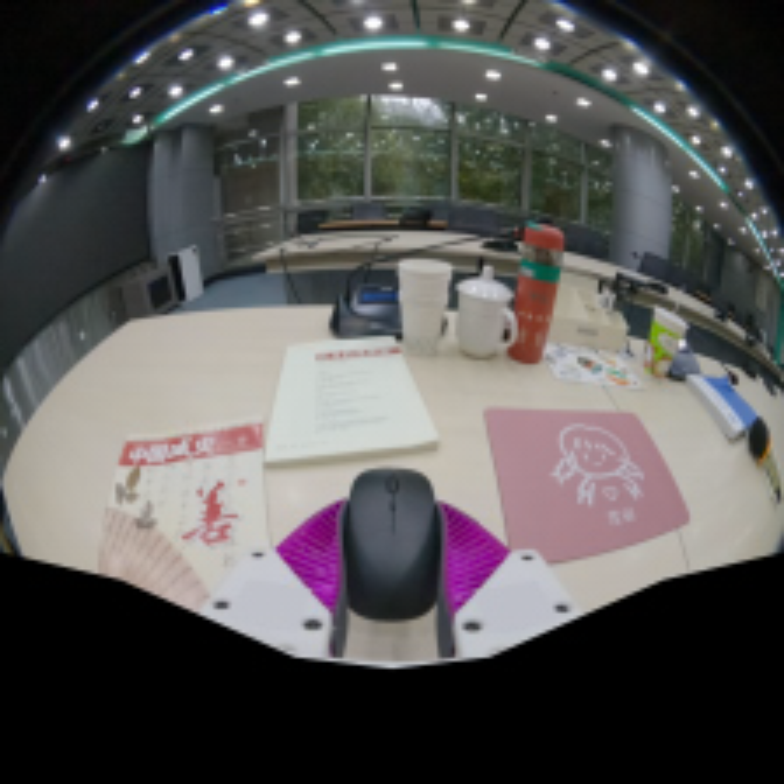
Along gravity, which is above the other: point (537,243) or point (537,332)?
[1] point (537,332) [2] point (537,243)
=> 2
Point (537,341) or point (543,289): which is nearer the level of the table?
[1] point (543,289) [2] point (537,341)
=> 2
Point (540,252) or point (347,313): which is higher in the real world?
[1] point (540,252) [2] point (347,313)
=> 1
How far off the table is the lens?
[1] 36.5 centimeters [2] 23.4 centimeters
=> 2
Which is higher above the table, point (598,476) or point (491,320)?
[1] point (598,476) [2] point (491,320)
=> 2
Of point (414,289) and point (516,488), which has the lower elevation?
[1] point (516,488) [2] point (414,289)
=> 1
